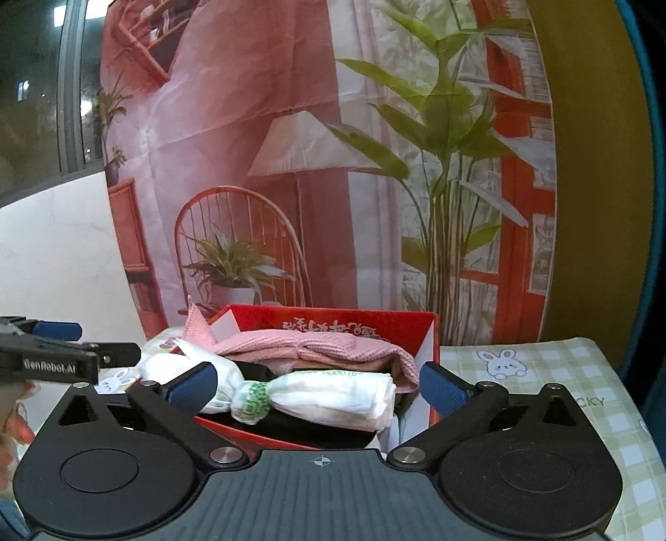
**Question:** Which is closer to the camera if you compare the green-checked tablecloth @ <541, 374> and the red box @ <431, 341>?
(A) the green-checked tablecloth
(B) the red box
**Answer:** B

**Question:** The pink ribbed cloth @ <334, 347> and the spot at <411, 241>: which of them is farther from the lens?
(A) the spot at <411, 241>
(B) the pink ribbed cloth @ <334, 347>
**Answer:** A

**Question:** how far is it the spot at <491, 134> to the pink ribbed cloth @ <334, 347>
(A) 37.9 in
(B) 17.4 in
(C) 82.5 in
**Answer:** B

